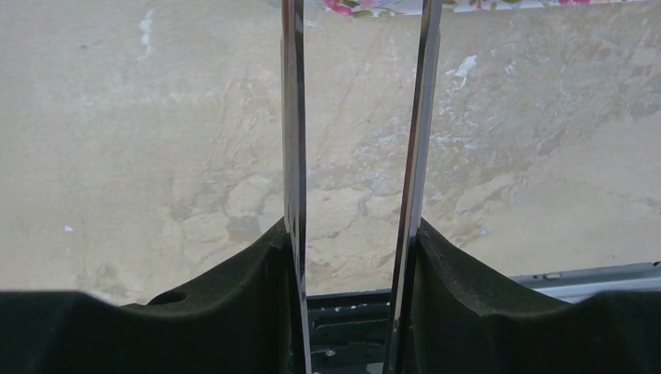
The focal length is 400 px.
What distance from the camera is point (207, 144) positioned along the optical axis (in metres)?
0.27

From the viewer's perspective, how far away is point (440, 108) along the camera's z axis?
0.26m

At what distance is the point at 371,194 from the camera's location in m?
0.30

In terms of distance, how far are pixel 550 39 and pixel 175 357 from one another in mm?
271

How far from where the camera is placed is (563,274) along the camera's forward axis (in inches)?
14.88

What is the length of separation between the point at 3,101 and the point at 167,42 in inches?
4.08

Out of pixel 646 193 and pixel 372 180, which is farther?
pixel 646 193

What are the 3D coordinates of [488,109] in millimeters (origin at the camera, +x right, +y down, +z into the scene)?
(108, -52, 267)

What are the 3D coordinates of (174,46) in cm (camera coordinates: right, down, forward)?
(-8.7, -7.9, 23.0)

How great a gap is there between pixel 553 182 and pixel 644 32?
0.392ft

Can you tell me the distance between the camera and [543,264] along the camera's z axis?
1.203 feet

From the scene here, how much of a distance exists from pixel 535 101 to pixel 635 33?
0.07m

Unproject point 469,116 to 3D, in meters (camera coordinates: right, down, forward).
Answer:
(0.095, -0.048, 0.268)

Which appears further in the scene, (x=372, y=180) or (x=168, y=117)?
(x=372, y=180)

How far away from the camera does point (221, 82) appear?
0.24m

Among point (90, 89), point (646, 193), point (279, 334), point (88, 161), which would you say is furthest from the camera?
point (646, 193)

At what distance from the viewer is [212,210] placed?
0.30 m

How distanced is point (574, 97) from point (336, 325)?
27.5cm

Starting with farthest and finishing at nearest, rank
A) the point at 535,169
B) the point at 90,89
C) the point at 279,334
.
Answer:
the point at 535,169
the point at 90,89
the point at 279,334

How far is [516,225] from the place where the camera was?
334mm

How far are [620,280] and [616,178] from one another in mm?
137

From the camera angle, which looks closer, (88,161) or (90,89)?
(90,89)

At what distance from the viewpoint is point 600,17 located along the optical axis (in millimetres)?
235
